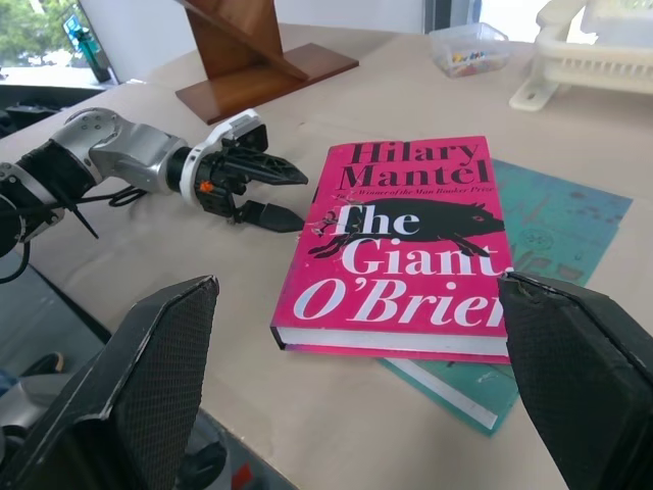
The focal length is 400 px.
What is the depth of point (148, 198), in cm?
48.8
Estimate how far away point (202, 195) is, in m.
0.37
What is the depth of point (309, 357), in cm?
30.1
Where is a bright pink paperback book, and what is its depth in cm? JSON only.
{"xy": [402, 254], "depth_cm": 28.4}
